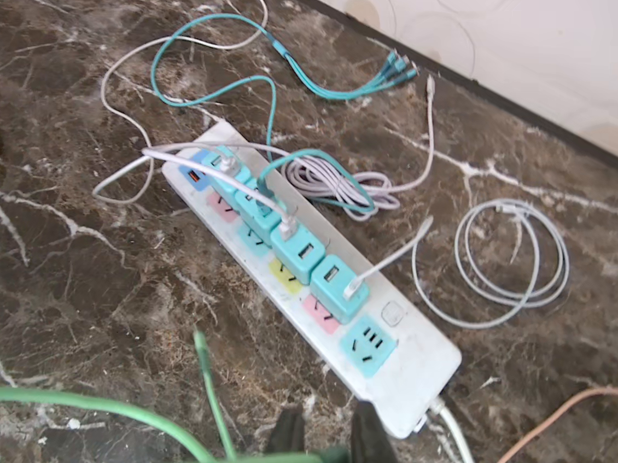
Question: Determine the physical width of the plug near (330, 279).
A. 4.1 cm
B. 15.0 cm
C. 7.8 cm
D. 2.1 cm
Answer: A.

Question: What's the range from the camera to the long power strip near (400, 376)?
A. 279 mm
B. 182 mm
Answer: A.

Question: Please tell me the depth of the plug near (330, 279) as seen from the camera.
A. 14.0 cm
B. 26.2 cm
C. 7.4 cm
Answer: B.

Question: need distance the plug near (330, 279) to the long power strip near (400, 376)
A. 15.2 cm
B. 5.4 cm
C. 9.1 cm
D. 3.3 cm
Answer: C.

